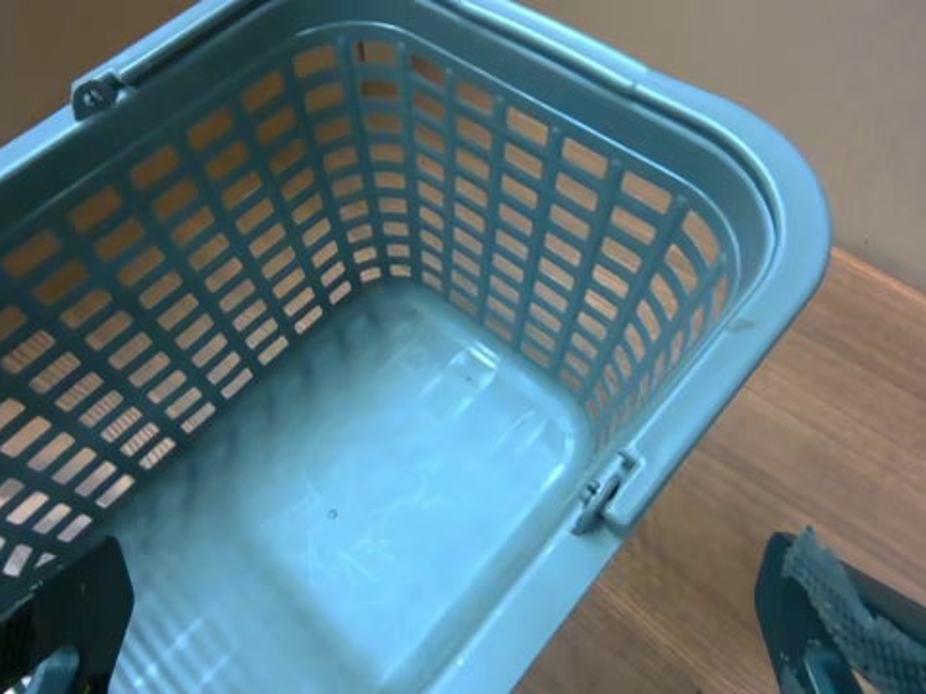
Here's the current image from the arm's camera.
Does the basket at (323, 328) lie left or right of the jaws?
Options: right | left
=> left
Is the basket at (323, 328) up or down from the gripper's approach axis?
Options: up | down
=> down
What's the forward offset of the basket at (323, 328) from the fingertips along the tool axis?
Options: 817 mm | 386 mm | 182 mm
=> 386 mm
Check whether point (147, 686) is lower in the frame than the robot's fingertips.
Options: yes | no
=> yes
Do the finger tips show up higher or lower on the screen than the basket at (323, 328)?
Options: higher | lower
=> lower
